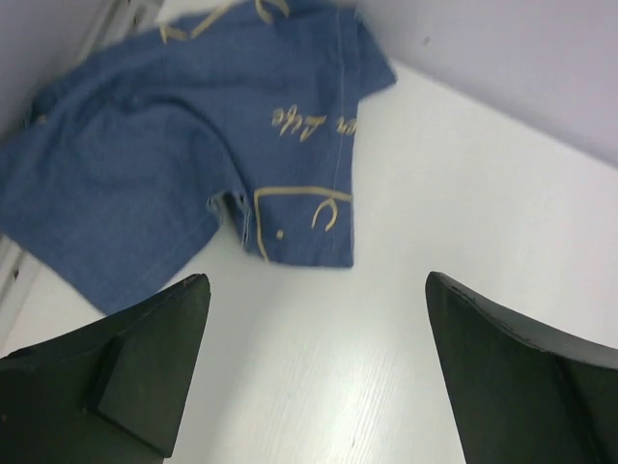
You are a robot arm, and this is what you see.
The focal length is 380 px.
Q1. What distance is there between the crumpled blue cloth @ [183, 146] and the point at [374, 251]?
A1. Approximately 22.8 cm.

Q2. Camera distance of the crumpled blue cloth @ [183, 146]?
A2. Approximately 38.3 cm.

Q3. Answer this for the image: the point at [50, 347] closer to the camera than the point at [178, 295]?
A3. Yes.

Q4. Estimate the camera's range to the point at [227, 170].
A4. Approximately 36.7 cm.

